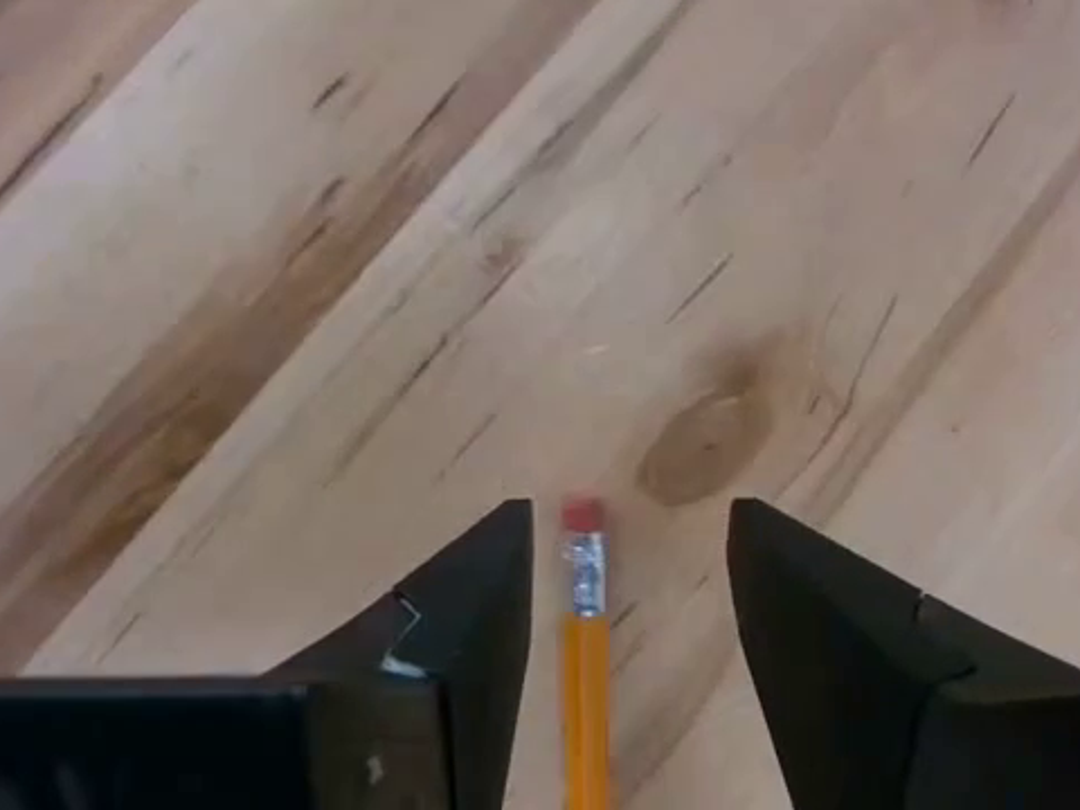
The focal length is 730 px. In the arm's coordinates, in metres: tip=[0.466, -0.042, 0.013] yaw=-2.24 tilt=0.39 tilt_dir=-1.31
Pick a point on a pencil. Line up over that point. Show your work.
Pencil: at (586, 653)
Where the gripper would land: (606, 513)
Offset right in the picture: about -0.004 m
Offset up in the picture: about -0.024 m
Picture right, in the arm's axes = (cos(yaw), sin(yaw)) = (cos(-2.24), sin(-2.24)) = (-0.620, -0.784)
Picture up, in the arm's axes = (-sin(yaw), cos(yaw)) = (0.784, -0.620)
Move = offset right * picture right + offset up * picture up = -0.004 * (-0.620, -0.784) + (-0.024) * (0.784, -0.620) = (-0.016, 0.018) m
New position = tip + move = (0.466, -0.042) + (-0.016, 0.018) = (0.450, -0.024) m
Length of the move = sqrt((-0.016)^2 + 0.018^2) = 0.024 m
Already lined up (within 0.02 m)? 0.024 >= 0.02, so no
